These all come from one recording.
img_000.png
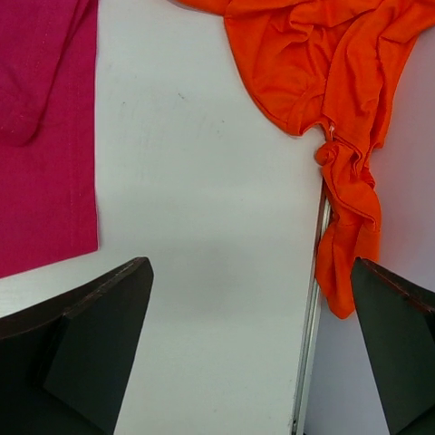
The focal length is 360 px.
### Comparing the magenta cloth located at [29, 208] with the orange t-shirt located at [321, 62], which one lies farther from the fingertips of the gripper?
orange t-shirt

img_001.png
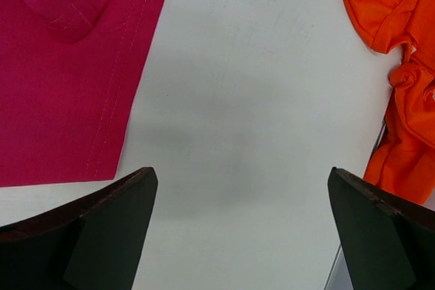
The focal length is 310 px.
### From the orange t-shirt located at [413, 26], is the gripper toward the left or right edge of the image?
left

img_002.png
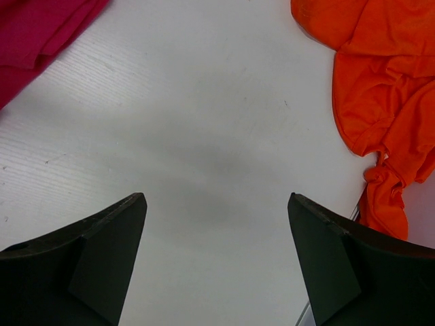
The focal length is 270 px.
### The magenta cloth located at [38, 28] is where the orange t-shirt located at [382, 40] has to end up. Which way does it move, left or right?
left

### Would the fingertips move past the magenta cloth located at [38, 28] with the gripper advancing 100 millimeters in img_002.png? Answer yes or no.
No.

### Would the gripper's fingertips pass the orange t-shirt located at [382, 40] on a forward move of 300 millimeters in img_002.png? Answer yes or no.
Yes.

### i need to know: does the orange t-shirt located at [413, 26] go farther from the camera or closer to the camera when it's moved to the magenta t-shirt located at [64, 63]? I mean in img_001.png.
closer

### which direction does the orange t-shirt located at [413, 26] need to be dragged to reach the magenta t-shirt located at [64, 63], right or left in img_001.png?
left

